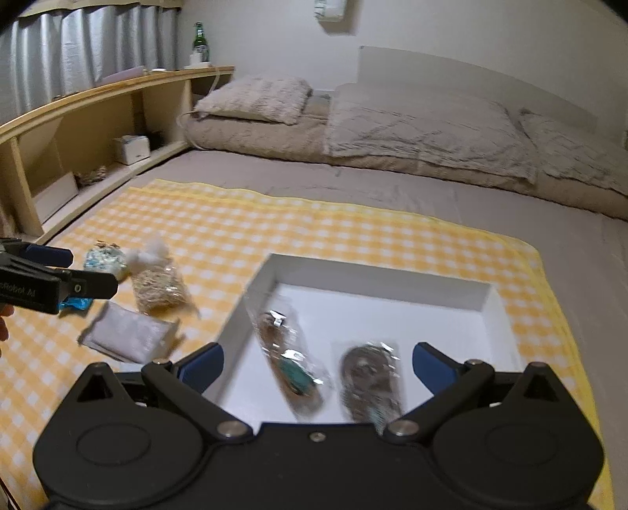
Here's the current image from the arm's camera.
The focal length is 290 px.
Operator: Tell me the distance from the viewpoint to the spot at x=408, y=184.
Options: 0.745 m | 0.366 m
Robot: 0.745 m
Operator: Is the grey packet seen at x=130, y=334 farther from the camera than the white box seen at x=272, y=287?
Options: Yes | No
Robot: No
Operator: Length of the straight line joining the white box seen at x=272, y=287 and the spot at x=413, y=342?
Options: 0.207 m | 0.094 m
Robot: 0.207 m
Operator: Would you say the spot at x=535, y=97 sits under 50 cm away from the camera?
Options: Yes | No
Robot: No
